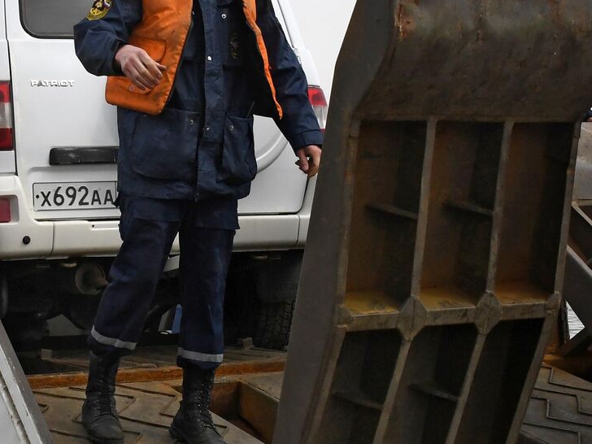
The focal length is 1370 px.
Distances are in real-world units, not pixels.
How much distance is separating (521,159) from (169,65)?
3.87 feet

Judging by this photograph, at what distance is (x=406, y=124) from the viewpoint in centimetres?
302

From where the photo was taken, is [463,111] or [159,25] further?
[159,25]

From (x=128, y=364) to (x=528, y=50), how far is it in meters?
2.36

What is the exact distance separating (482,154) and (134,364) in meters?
2.11

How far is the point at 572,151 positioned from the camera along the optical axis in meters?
3.15

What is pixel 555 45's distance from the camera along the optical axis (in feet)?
9.84

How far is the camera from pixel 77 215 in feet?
15.3

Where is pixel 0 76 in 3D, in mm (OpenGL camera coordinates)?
(-1002, 494, -4600)

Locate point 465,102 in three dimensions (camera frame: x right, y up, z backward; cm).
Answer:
(36, 26, -300)

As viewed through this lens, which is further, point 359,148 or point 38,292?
point 38,292

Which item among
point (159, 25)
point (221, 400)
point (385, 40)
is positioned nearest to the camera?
point (385, 40)

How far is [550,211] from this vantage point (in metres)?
3.21

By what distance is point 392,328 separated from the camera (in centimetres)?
303

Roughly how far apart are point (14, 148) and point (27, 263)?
527 millimetres

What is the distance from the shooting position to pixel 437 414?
10.7 feet

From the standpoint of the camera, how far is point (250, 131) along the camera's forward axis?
162 inches

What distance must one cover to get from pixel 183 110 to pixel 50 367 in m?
1.33

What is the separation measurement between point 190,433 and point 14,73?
142cm

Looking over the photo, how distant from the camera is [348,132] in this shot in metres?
2.90

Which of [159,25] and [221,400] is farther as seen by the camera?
[221,400]

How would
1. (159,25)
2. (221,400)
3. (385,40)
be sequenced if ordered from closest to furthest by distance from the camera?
(385,40) < (159,25) < (221,400)

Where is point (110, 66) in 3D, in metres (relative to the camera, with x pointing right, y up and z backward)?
(-0.51, 0.43, -3.77)
